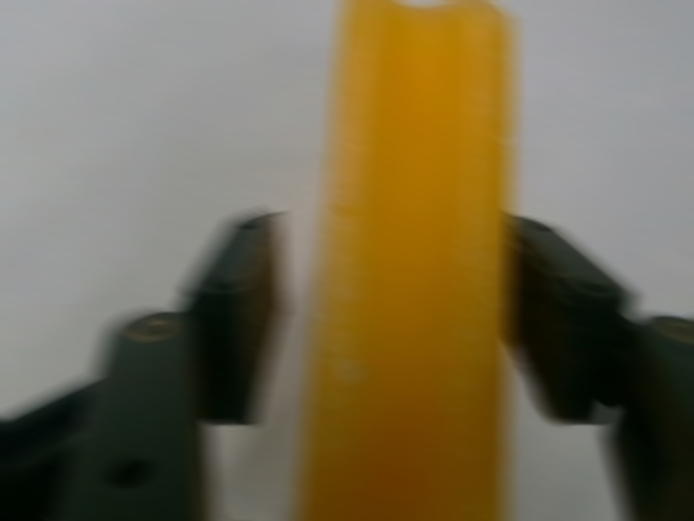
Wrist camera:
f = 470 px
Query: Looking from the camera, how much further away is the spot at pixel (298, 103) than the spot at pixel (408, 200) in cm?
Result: about 6.6 centimeters
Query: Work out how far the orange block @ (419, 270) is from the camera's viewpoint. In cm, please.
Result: about 8.0 centimeters
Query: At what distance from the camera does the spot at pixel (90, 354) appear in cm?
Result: about 13.3 centimeters
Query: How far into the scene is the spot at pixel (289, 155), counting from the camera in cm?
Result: about 14.6 centimeters
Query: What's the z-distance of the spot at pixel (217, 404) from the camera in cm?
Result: about 8.1 centimeters
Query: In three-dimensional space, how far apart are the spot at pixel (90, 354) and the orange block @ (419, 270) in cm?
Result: about 10.3 centimeters
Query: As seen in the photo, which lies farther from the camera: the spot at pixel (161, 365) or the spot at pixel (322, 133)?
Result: the spot at pixel (322, 133)
